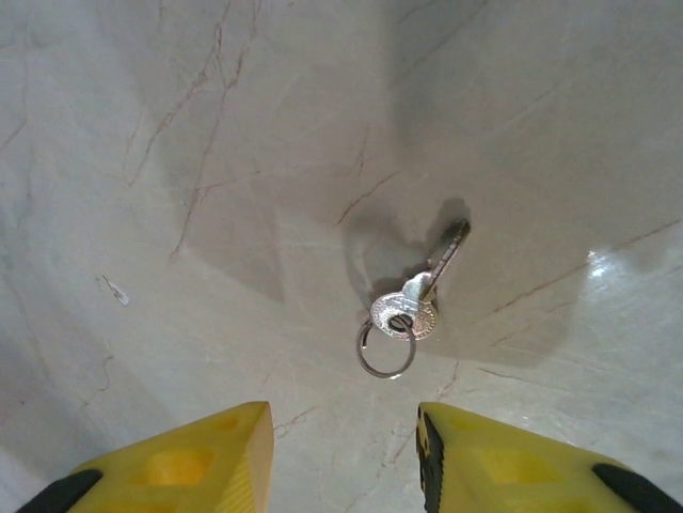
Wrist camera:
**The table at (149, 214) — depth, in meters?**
0.109 meters

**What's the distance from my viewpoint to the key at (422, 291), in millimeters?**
94 millimeters

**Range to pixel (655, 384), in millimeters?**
88 millimeters

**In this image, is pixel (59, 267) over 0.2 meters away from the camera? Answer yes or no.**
No

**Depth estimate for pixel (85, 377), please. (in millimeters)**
175 millimeters

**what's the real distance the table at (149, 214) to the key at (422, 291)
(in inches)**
2.8 inches

